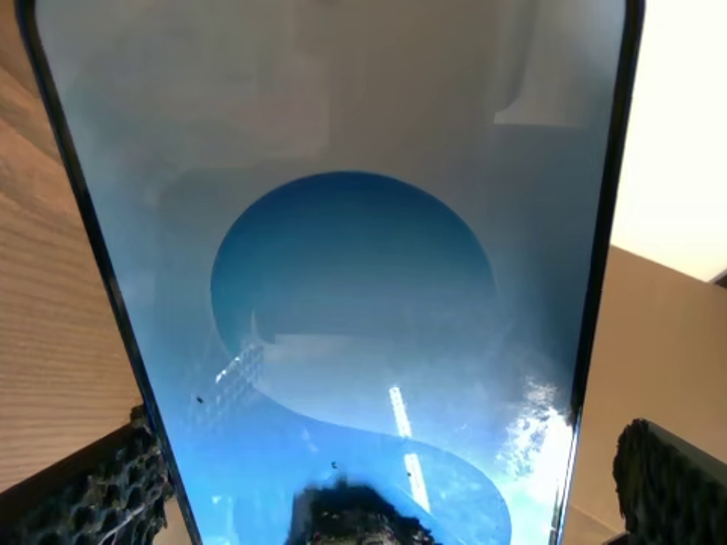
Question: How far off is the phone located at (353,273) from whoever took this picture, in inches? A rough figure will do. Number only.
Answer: 3

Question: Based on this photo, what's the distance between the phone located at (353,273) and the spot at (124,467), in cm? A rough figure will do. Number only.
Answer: 5

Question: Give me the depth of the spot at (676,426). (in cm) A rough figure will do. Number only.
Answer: 70

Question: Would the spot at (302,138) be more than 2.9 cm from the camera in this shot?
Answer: Yes.

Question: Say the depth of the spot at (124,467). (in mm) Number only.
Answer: 83

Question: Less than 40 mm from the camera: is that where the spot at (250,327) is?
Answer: No.

